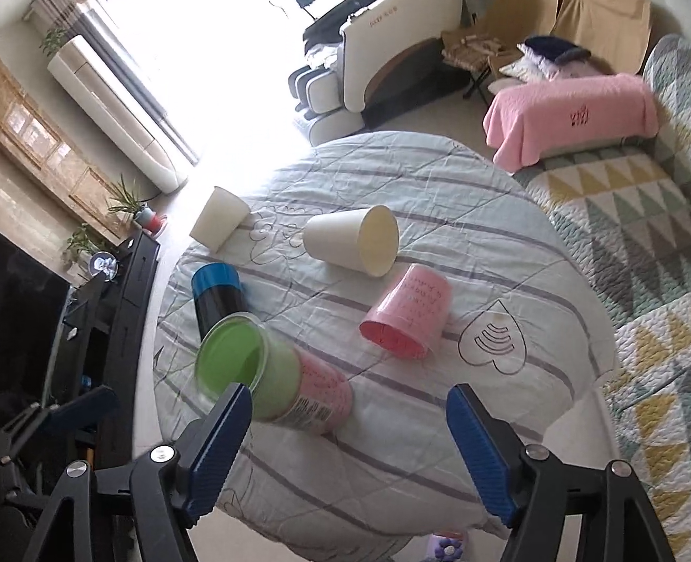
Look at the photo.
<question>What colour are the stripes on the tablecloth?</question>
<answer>The stripes on the tablecloth are grey.</answer>
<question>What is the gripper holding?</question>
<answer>Nothing</answer>
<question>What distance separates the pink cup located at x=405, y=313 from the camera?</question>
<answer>roughly 9.8 inches</answer>
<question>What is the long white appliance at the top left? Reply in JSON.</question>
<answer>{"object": "air conditioner"}</answer>
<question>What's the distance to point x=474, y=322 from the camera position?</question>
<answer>roughly 10.9 inches</answer>
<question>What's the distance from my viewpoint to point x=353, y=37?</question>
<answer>roughly 49.5 inches</answer>
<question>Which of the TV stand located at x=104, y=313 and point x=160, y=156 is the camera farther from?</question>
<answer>point x=160, y=156</answer>
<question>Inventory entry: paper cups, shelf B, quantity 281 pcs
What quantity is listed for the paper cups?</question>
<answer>The listed quantity is 281 pcs.</answer>
